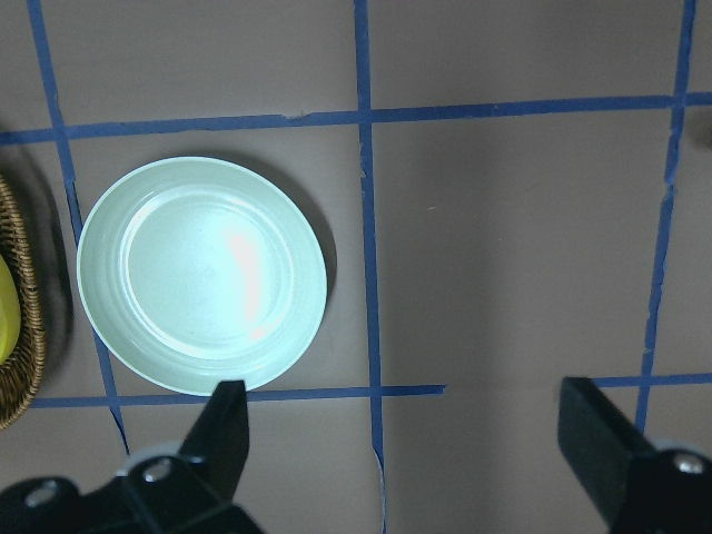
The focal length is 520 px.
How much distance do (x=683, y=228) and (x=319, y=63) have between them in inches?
12.54

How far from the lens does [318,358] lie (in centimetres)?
45.6

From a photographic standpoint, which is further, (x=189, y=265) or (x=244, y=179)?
(x=189, y=265)

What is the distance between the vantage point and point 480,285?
43.6 centimetres

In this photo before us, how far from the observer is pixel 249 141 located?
1.330 ft

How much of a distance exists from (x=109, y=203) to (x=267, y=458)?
0.266 m

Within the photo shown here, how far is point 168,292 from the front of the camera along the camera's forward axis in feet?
1.418

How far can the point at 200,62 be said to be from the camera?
0.390m

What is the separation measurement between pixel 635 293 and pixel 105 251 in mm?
438

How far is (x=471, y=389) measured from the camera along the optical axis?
46.3 cm

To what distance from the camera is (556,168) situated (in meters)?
0.408

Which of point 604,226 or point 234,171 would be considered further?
point 604,226

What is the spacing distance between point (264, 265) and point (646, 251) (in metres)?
0.314

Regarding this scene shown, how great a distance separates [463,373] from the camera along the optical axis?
45.8cm

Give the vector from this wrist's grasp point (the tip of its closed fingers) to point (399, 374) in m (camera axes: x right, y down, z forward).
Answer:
(0.020, 0.057, 0.300)

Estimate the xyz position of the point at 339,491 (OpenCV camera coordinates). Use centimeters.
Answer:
(-2.3, 21.5, 49.4)

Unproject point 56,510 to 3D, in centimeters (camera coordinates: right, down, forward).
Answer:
(-5.3, 4.2, 8.9)

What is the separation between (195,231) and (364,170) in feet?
0.474

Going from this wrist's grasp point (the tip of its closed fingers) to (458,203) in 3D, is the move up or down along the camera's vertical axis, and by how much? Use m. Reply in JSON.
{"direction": "up", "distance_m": 0.089}

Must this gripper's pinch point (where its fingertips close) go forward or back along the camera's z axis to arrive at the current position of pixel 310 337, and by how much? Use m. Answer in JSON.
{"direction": "forward", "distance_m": 0.265}

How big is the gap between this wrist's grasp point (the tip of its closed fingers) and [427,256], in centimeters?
27.7

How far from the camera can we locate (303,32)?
0.384m

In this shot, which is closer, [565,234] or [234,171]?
[234,171]

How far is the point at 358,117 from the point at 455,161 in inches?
3.27

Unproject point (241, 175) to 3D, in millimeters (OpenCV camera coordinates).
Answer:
(-92, -68, 391)
